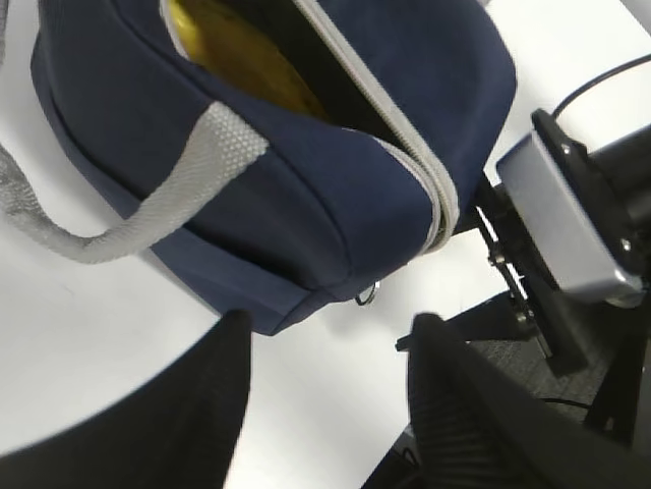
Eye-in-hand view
**closer one? the spot at pixel (20, 438) / the spot at pixel (599, 66)**
the spot at pixel (20, 438)

**Range to the spot at pixel (47, 257)? Spell it out.**
thirteen inches

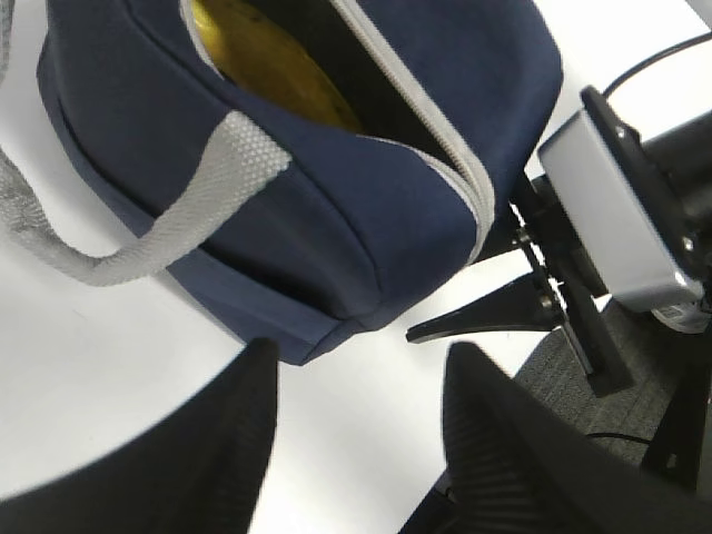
**closer one? the spot at pixel (596, 414) / the spot at pixel (159, 416)**
the spot at pixel (159, 416)

**Range to the spot at pixel (676, 95)? Spell it out.**
twenty inches

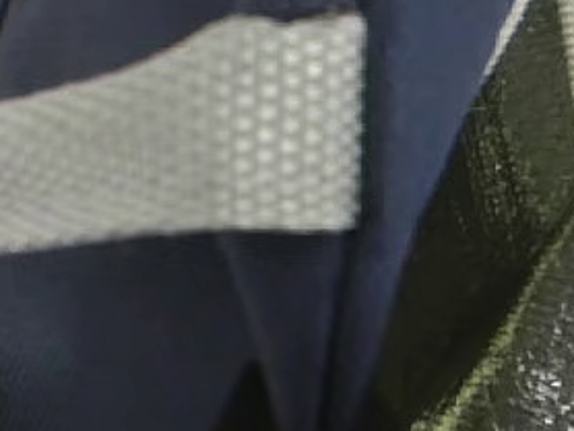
**Range to the spot at pixel (376, 199)? Spell it out.**
four inches

